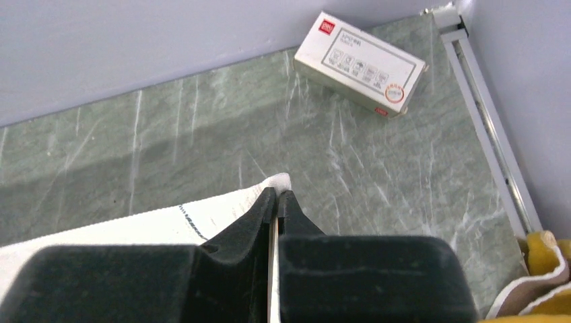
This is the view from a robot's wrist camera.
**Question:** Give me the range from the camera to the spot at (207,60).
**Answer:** roughly 30.5 cm

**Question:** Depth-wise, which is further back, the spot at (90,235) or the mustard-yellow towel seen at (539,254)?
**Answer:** the mustard-yellow towel seen at (539,254)

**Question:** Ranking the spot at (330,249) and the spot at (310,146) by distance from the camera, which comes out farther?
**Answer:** the spot at (310,146)

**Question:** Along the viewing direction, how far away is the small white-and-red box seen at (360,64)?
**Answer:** roughly 27.1 cm

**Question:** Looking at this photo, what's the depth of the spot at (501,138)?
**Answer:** roughly 29.5 cm

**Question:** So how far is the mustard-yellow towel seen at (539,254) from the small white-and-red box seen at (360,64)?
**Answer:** roughly 23.4 cm

